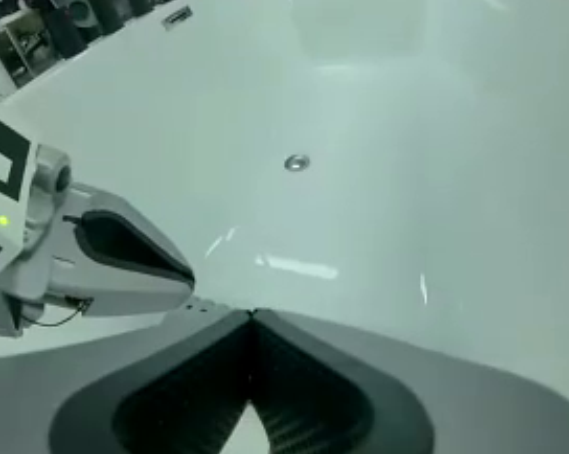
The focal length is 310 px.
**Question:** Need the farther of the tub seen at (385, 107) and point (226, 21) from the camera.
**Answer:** the tub seen at (385, 107)

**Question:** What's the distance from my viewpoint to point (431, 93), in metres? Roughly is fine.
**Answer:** roughly 0.88 metres

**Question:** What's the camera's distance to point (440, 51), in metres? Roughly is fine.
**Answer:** roughly 0.94 metres

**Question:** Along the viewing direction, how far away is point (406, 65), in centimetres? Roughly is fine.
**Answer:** roughly 100 centimetres

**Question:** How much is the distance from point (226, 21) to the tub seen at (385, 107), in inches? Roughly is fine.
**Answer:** roughly 21 inches

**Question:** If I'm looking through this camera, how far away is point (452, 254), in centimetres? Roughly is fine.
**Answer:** roughly 57 centimetres

